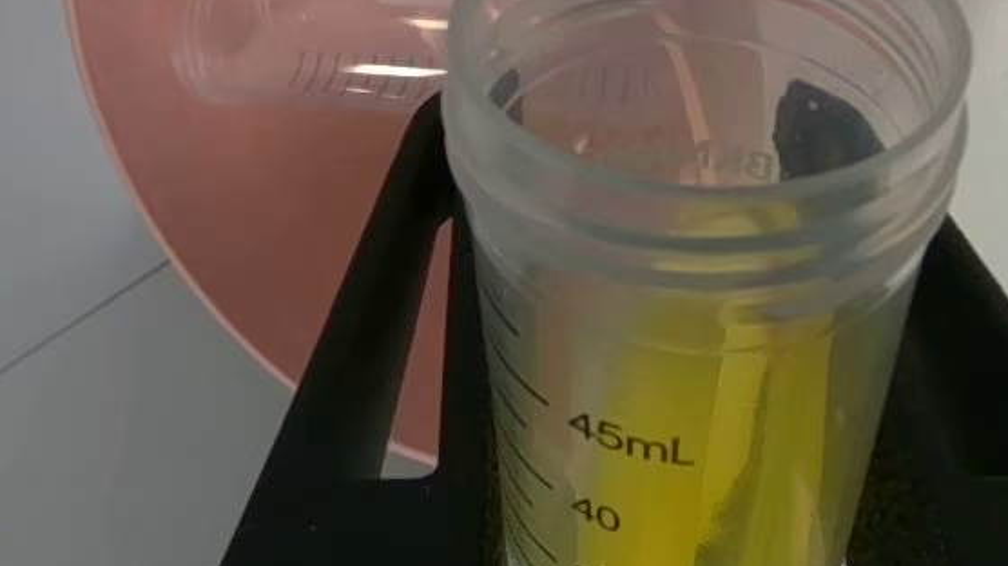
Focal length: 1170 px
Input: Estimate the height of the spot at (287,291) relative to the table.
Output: around 63 millimetres
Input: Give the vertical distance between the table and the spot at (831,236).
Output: around 147 millimetres
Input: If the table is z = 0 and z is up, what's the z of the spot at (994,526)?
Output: around 156 millimetres
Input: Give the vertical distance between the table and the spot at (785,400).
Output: around 150 millimetres
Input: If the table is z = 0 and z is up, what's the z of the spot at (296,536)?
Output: around 179 millimetres
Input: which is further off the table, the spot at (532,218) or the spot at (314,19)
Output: the spot at (532,218)
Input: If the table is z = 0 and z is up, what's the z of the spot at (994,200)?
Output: around 0 millimetres
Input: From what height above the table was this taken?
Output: around 213 millimetres
